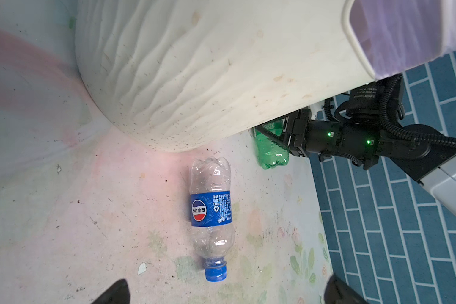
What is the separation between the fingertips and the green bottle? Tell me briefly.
0.335 meters.
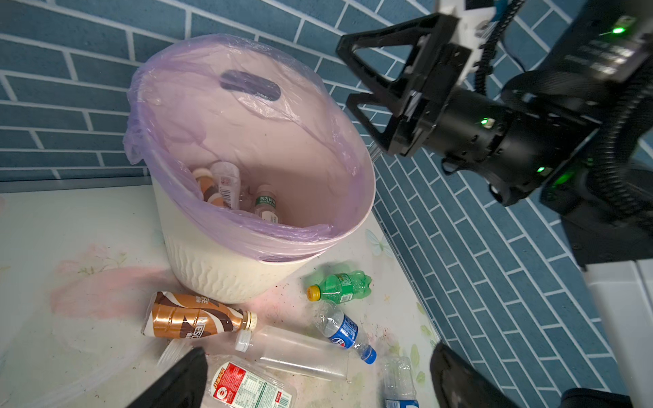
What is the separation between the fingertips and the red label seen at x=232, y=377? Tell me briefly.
0.314 meters.
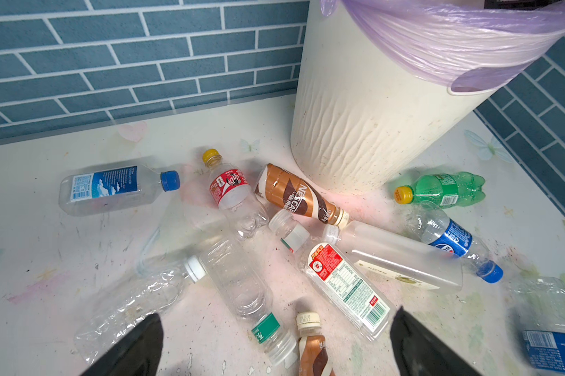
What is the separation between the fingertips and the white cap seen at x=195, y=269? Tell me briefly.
0.262 meters.
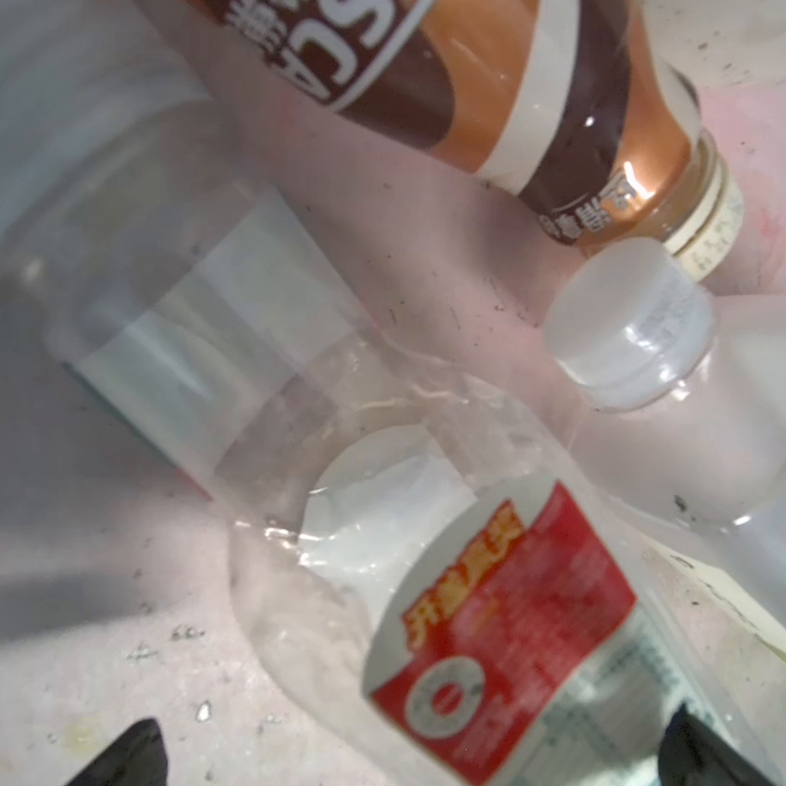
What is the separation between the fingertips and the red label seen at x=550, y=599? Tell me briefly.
0.039 meters.
